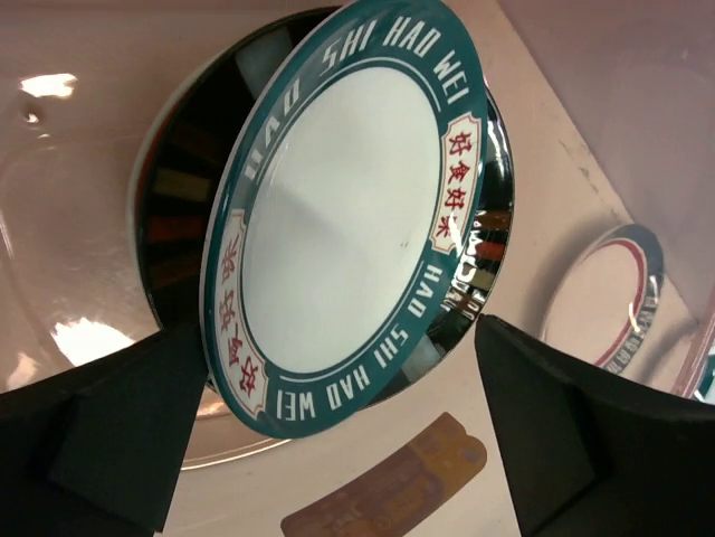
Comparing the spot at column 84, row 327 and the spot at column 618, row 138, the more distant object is the spot at column 618, row 138.
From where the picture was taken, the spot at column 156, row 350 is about 4.3 inches away.
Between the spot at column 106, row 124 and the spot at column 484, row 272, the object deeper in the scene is the spot at column 484, row 272.
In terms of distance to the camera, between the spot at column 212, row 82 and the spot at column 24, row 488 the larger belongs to the spot at column 212, row 82.
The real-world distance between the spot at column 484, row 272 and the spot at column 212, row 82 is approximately 7.5 inches.
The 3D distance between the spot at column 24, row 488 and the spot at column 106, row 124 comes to 7.4 inches.
